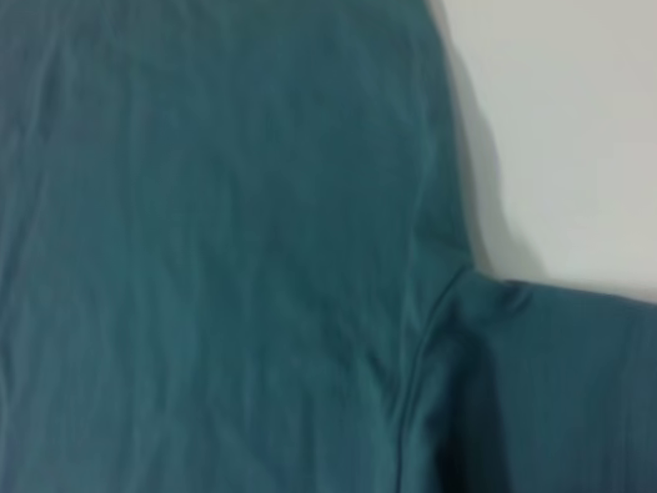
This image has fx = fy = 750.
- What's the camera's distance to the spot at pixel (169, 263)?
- Depth: 33.3 centimeters.
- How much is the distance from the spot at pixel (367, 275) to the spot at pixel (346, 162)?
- They're about 5.1 centimeters apart.
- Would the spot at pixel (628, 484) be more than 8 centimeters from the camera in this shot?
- Yes
